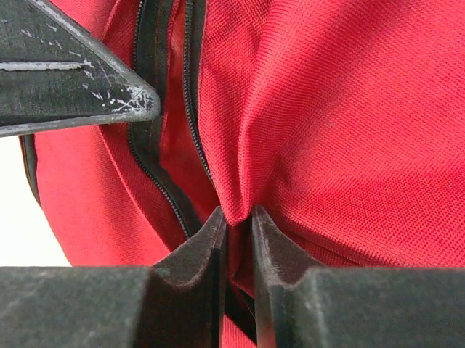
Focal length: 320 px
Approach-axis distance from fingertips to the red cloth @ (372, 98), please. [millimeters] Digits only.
14
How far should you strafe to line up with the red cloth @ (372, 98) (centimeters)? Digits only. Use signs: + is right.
+4.9
